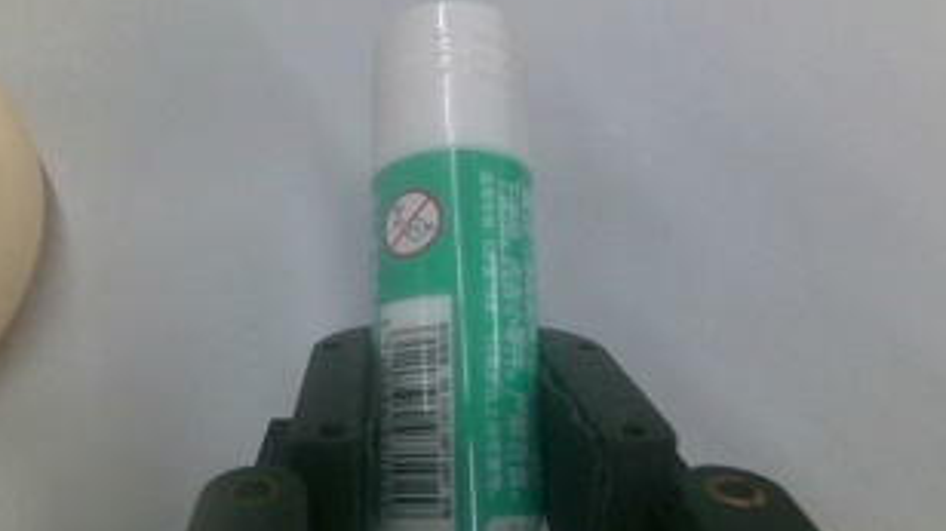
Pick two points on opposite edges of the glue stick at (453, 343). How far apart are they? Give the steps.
Actual size ≈ 2.1 cm
Edge pixels: (376, 343), (535, 343)
Size in the image = 535 - 376 = 159 px
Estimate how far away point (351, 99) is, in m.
0.163
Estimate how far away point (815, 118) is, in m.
0.155
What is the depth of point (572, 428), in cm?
7.8
